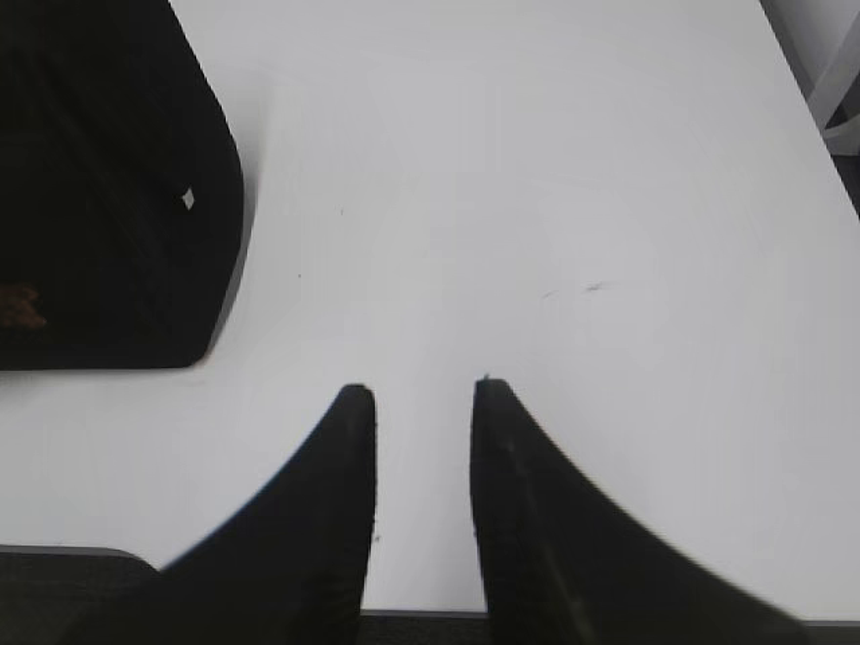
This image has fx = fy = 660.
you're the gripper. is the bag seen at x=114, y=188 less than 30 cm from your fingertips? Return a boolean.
True

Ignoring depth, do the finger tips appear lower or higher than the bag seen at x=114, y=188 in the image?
Lower

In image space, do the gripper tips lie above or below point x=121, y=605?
Above

